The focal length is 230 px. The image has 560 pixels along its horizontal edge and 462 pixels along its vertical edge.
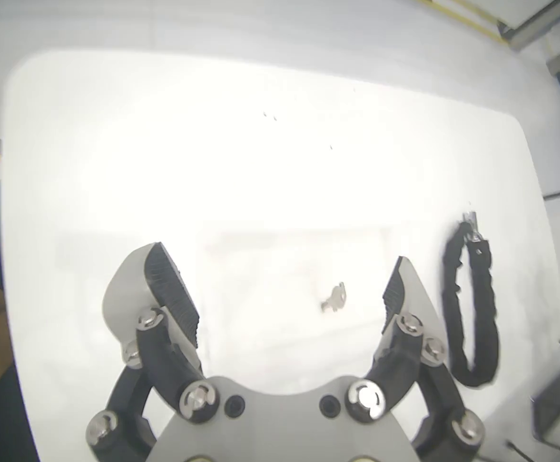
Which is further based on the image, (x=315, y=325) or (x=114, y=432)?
(x=315, y=325)

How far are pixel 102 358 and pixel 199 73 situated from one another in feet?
1.079

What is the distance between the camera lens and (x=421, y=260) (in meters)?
0.344

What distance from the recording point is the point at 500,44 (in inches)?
97.29

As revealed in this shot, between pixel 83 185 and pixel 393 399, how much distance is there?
0.952ft

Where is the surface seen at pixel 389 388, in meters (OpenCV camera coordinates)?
(0.032, 0.045, 0.061)

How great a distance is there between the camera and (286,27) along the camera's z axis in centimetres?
139.5

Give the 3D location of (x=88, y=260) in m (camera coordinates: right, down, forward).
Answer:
(-0.179, 0.027, 0.205)

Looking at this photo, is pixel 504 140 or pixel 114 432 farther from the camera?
pixel 504 140

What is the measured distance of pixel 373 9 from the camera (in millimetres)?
1783

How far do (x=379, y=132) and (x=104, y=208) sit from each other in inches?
15.21

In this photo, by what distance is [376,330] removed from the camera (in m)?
0.287

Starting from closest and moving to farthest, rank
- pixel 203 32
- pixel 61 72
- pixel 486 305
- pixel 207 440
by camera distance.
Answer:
pixel 207 440 → pixel 61 72 → pixel 486 305 → pixel 203 32

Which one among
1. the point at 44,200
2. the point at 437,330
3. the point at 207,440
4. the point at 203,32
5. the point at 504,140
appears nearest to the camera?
the point at 207,440

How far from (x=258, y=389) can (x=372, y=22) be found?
2.439 m

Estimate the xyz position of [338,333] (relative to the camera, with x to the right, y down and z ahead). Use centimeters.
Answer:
(7.2, 12.6, 26.9)

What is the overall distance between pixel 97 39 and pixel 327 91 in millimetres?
1255

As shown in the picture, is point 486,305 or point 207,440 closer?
point 207,440

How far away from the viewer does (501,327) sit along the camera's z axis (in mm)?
384

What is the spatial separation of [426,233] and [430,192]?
0.252ft

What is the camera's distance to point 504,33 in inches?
94.02

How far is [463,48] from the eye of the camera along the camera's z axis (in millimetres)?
2114

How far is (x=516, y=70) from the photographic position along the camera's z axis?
2453 mm
